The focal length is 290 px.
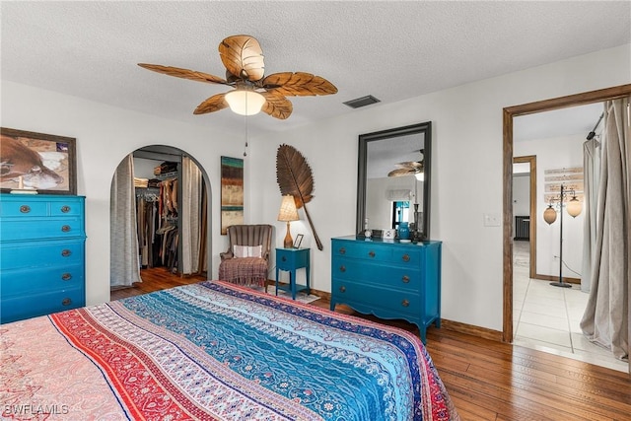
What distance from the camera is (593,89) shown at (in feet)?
7.95

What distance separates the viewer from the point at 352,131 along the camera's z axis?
12.8ft

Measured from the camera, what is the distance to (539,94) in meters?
2.66

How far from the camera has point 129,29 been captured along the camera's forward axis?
2.07 metres

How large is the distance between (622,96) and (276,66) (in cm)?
282

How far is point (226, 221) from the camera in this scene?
476cm

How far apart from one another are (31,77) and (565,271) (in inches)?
306

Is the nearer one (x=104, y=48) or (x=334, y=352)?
(x=334, y=352)

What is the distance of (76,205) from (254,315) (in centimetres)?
248

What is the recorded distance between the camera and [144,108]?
145 inches

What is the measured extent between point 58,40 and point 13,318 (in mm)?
2358

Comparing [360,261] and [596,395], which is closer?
[596,395]

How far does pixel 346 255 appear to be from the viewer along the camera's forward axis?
10.7 ft

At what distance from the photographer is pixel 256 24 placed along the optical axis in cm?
202

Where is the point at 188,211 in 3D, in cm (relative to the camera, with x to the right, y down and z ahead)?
(-235, 2, 543)

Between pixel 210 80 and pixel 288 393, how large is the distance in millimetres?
1925

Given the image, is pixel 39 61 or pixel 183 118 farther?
pixel 183 118

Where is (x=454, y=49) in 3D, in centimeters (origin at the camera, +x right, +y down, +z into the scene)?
(111, -129, 235)

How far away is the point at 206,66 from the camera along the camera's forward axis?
8.59 feet

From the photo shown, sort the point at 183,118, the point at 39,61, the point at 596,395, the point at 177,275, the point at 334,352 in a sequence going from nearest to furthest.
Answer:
the point at 334,352 < the point at 596,395 < the point at 39,61 < the point at 183,118 < the point at 177,275

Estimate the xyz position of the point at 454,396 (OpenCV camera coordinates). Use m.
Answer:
(0.94, 1.26, 1.98)

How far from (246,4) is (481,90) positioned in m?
2.37

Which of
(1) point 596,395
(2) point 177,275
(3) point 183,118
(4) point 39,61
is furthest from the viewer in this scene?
(2) point 177,275
